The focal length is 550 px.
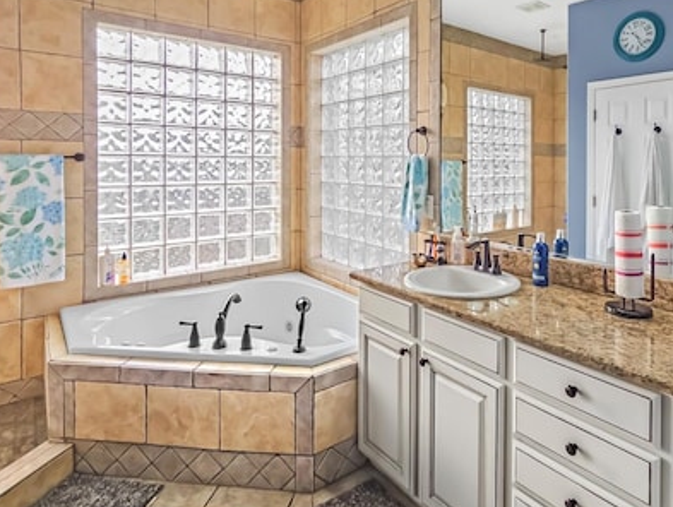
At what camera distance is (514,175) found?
221 cm

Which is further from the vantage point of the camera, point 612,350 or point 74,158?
point 74,158

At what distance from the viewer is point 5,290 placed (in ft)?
9.88

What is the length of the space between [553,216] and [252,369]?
1.32 m

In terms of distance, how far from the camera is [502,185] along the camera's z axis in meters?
2.30

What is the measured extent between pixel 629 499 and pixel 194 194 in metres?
2.98

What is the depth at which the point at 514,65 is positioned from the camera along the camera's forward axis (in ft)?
7.03

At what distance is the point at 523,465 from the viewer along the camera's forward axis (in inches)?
55.8

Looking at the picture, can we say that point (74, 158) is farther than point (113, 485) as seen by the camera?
Yes

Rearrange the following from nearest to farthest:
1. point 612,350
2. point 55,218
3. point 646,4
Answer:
point 612,350 → point 646,4 → point 55,218

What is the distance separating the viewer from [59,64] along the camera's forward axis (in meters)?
3.08

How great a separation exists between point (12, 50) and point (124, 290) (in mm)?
1293

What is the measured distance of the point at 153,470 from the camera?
7.79 ft

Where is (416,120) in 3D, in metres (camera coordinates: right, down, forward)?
(0.42, -0.67, 2.80)

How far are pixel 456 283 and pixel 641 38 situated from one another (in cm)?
110

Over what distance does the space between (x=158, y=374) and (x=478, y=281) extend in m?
1.35

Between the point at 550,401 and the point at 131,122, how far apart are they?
2819 millimetres

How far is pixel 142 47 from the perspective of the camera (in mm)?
3360

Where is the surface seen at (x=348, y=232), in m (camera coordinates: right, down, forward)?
(0.09, -0.13, 3.52)

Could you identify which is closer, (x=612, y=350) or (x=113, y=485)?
(x=612, y=350)

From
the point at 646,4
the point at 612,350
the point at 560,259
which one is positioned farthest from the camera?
the point at 560,259

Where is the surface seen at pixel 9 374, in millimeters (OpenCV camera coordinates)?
(-1638, 622, 3029)

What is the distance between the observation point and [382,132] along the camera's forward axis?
3.18m
